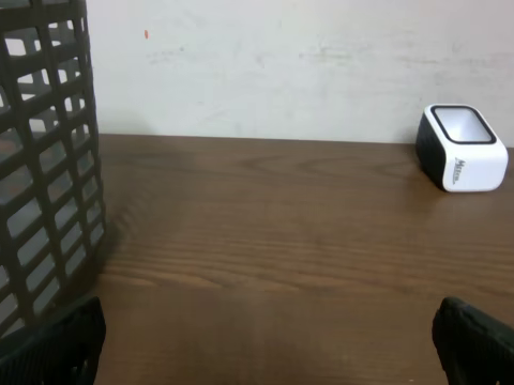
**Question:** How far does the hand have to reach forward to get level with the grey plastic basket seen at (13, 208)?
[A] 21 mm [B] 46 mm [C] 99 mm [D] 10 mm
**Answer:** [C]

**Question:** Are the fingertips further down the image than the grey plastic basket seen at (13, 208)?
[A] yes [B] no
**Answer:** [A]

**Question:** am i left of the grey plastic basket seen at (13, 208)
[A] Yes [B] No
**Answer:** [B]

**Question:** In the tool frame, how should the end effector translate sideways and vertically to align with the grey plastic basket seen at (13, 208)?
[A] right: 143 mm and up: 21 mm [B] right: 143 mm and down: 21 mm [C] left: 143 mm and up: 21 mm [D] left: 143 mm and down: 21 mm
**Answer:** [D]

